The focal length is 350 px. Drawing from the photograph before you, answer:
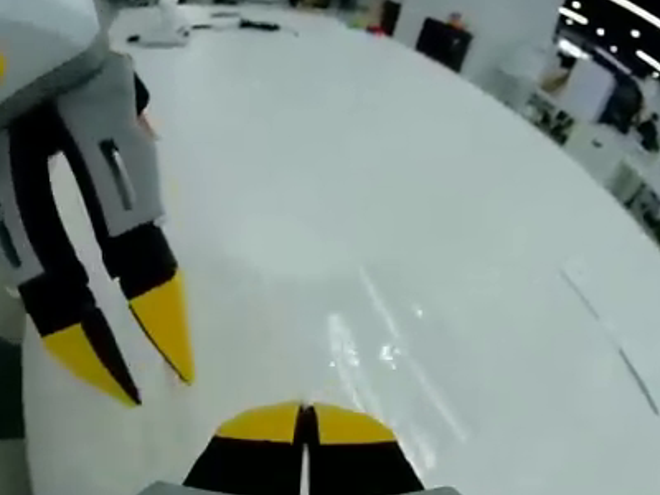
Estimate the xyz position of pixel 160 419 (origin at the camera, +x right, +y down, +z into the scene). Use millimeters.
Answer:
(-100, 106, 175)

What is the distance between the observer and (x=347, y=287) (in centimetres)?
29.0

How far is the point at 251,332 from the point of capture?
23.7cm

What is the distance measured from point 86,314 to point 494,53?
9.282 feet

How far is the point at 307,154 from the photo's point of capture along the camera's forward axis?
42.2 cm

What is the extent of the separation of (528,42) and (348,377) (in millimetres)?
2967

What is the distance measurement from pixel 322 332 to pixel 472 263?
197mm

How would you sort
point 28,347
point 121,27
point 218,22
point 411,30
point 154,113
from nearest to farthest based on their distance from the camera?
1. point 28,347
2. point 154,113
3. point 121,27
4. point 218,22
5. point 411,30

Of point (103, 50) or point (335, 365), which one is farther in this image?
point (335, 365)

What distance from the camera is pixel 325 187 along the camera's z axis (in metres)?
0.382

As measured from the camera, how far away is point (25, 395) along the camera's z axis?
145mm

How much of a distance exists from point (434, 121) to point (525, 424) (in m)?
0.580

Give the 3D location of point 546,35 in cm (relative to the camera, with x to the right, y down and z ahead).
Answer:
(184.3, -170.0, 207.1)

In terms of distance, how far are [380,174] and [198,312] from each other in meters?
0.291

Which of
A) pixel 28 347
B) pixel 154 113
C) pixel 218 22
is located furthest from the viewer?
pixel 218 22

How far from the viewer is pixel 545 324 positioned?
1.054 ft

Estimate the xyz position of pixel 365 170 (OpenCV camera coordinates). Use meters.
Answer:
(0.045, -0.096, 0.430)

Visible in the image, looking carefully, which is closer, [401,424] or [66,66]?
[66,66]

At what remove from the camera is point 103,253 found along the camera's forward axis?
0.111 meters

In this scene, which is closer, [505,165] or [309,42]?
[505,165]

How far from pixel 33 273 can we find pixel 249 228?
21.4 centimetres

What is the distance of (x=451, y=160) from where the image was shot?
0.529 meters

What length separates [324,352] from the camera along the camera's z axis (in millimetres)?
242
